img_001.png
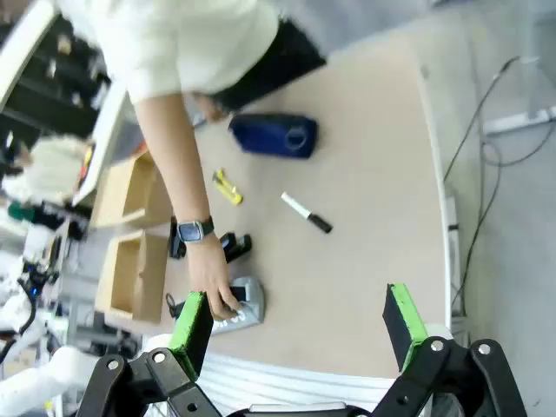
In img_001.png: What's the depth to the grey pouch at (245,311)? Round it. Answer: 55 centimeters.
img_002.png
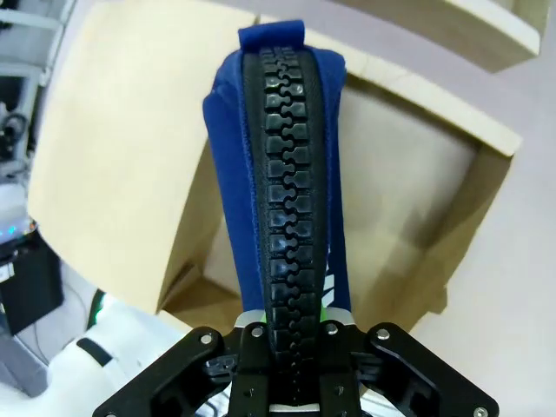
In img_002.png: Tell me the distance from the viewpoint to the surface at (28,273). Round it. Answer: 147 centimeters.
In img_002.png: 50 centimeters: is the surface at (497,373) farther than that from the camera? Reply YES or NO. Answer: NO.
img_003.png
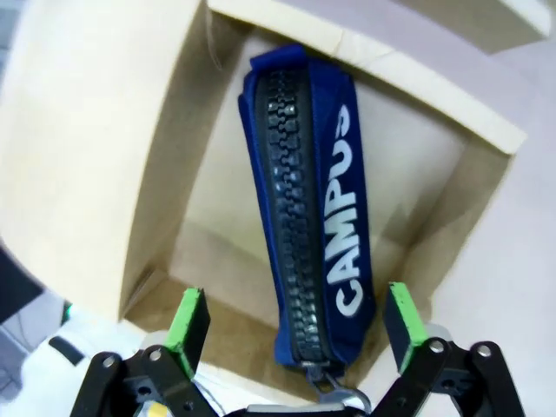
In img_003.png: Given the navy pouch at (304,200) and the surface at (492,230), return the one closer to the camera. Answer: The navy pouch at (304,200).
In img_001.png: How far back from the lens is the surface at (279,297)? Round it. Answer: 56 centimeters.
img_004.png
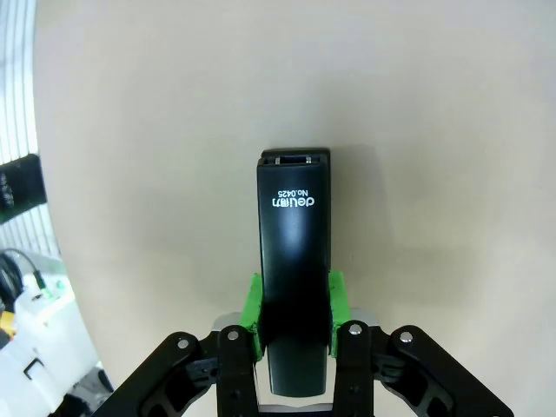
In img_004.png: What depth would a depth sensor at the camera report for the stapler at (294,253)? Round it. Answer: 12 centimeters.
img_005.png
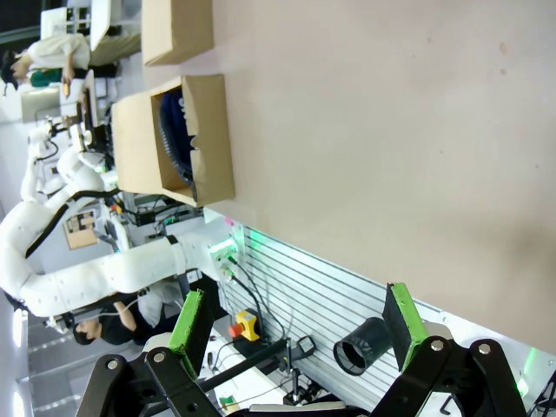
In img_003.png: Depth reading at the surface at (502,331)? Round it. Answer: 25 centimeters.
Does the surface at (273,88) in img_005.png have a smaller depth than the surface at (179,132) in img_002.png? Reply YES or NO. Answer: NO.
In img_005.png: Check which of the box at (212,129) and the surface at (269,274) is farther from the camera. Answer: The surface at (269,274).
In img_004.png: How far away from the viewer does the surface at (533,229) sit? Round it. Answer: 14 centimeters.
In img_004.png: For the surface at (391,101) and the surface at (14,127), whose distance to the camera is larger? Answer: The surface at (14,127).
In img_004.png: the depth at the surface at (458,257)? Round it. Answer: 16 centimeters.
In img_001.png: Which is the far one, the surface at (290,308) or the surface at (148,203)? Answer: The surface at (148,203).
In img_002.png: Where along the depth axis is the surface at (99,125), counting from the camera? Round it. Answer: 22 centimeters.
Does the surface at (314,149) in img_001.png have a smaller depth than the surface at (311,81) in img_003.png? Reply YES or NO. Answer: NO.
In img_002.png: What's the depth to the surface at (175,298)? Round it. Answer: 26 centimeters.
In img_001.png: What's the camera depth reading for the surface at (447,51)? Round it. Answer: 138 centimeters.
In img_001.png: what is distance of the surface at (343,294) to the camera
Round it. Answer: 48 centimeters.
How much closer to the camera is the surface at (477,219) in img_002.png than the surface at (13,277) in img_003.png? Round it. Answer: 125 centimeters.
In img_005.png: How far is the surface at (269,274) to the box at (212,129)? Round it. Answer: 45 centimeters.
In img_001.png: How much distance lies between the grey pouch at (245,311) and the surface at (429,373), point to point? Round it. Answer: 50 centimeters.
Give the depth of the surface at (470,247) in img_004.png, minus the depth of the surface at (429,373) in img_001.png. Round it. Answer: 7 centimeters.
